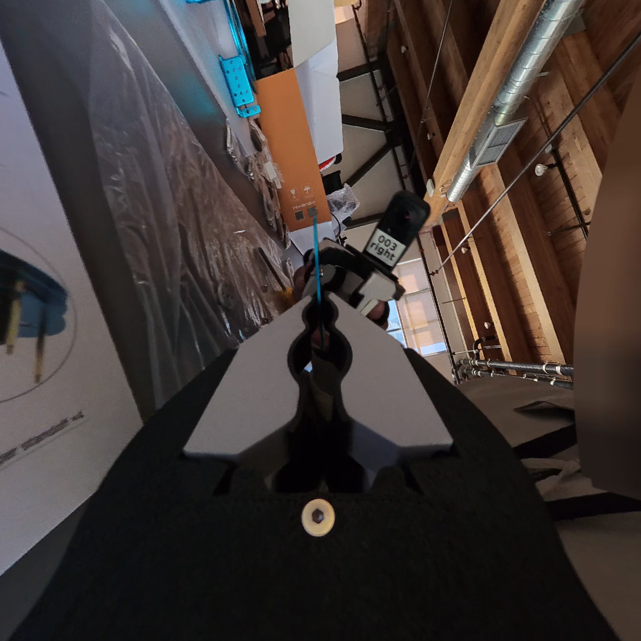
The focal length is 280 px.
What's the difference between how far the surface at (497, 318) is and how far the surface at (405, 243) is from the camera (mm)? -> It's 4286 mm deeper.
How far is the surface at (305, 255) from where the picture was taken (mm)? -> It's about 337 mm away.
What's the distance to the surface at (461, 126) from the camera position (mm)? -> It's 3667 mm away.
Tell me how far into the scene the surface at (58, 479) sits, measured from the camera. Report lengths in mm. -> Its depth is about 75 mm.
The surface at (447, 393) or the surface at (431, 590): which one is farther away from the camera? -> The surface at (447, 393).
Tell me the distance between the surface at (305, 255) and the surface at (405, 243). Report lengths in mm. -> 116 mm
